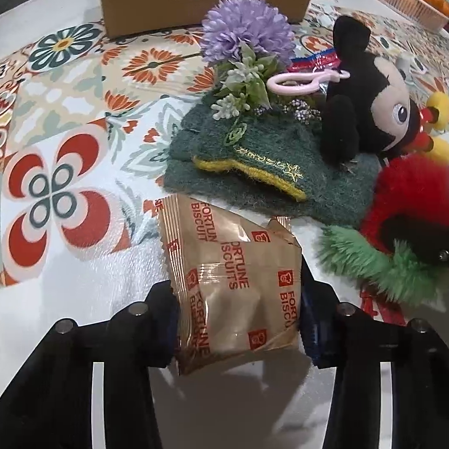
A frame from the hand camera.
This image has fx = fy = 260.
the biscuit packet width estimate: 4.8 cm
